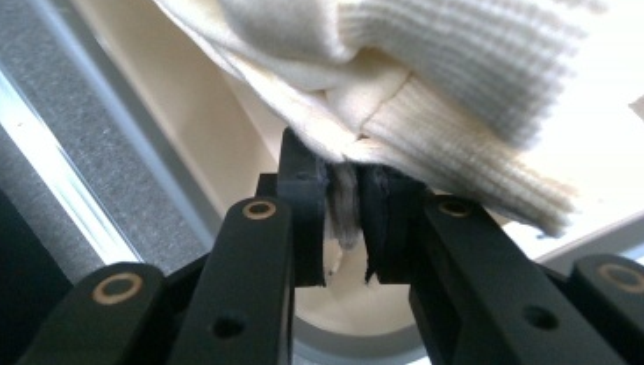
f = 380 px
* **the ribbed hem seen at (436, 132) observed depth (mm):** 77
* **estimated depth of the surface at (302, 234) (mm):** 89
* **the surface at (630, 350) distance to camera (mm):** 55
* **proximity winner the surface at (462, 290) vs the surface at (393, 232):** surface at (462, 290)
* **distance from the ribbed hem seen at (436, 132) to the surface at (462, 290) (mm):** 31
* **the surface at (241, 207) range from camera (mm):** 80
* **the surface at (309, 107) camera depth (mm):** 90
